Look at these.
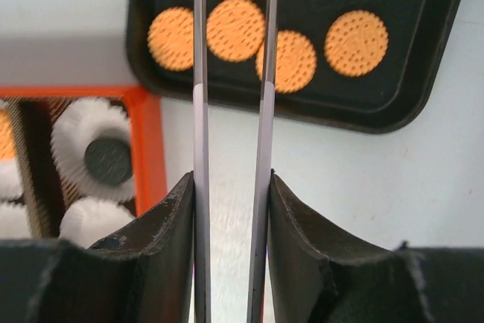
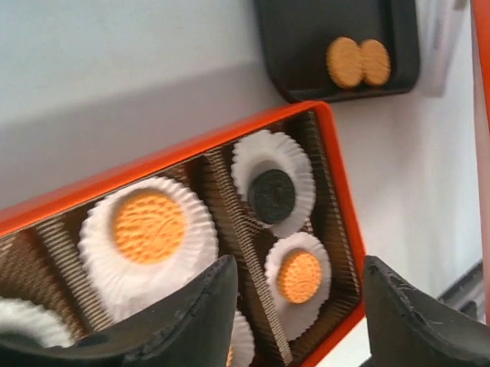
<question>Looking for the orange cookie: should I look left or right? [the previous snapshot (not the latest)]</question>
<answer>right</answer>
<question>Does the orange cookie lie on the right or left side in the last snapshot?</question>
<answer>right</answer>
